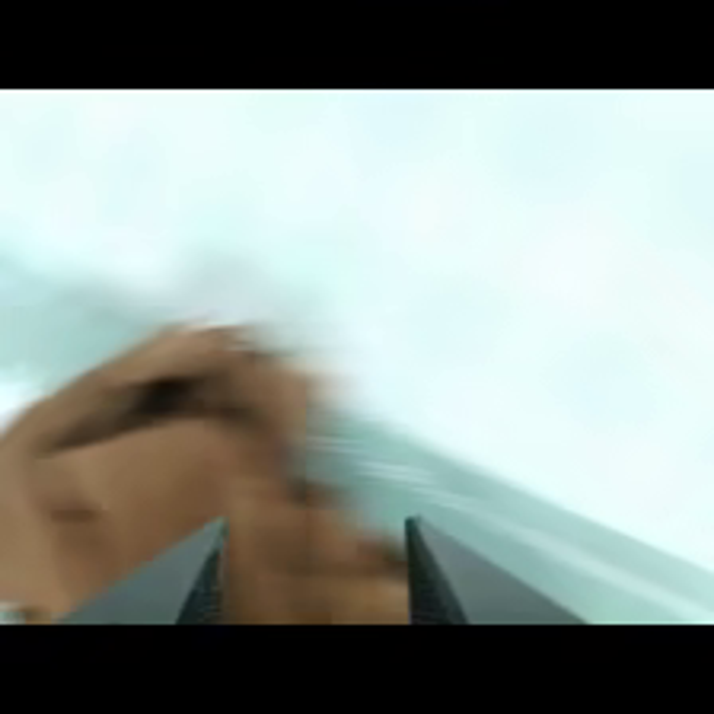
**Question:** How far is pixel (495, 208) from me, looking through this camera?
**Answer:** around 34.3 cm

**Question:** Estimate depth: pixel (173, 285).
**Answer:** around 43.5 cm

**Question:** Check which of pixel (508, 597) and pixel (352, 486) is farther from the camera.
**Answer:** pixel (352, 486)

**Question:** Pixel (52, 282): less than 30 cm from camera? Yes or no?
**Answer:** no

**Question:** Guess how far pixel (604, 578) is from the lens.
**Answer:** around 32.3 cm

**Question:** If you stretched a string from pixel (479, 508) straight to pixel (173, 285), how long would it be?
**Answer:** around 21.9 cm

**Question:** Find the distance between pixel (479, 508) and the camera.
**Answer:** around 34.8 cm

